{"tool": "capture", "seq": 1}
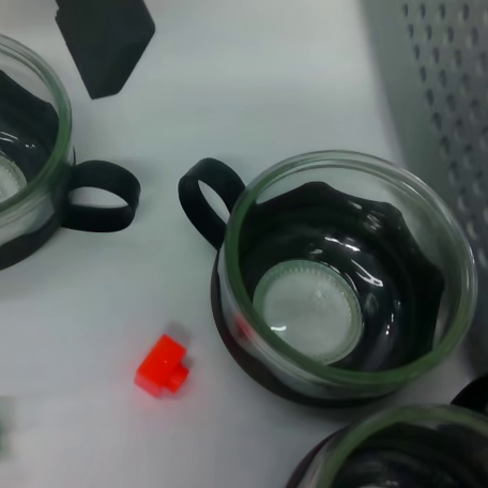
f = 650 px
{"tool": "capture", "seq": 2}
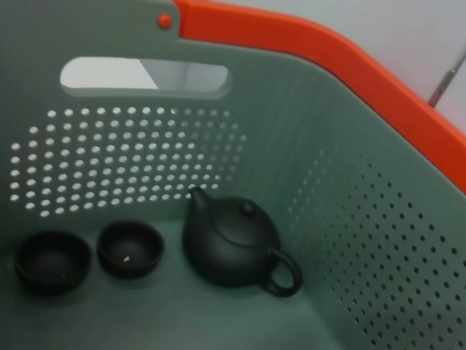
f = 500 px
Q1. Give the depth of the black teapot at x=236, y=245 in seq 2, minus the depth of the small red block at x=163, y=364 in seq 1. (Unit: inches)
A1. 7.0 in.

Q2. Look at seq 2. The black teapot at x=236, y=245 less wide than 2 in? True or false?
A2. False.

